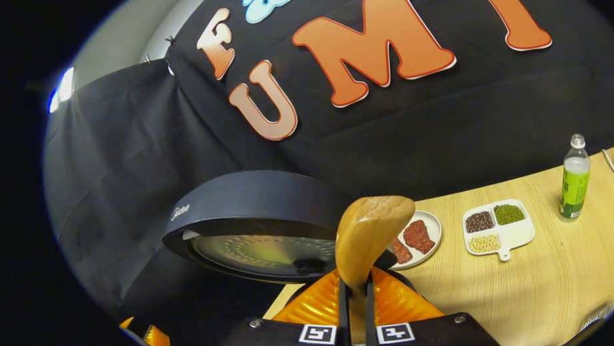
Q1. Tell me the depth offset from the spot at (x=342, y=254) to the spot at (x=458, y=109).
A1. The spot at (x=458, y=109) is more remote from the camera than the spot at (x=342, y=254) by 298 millimetres.

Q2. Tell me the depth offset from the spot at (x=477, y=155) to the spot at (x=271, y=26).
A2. The spot at (x=271, y=26) is more remote from the camera than the spot at (x=477, y=155) by 67 millimetres.

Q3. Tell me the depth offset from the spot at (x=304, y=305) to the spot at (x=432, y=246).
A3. The spot at (x=432, y=246) is more remote from the camera than the spot at (x=304, y=305) by 290 millimetres.

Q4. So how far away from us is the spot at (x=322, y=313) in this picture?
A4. The camera sees the spot at (x=322, y=313) at a depth of 82 millimetres.

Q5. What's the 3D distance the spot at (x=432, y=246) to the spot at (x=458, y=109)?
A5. From the spot at (x=432, y=246) to the spot at (x=458, y=109) it is 384 millimetres.

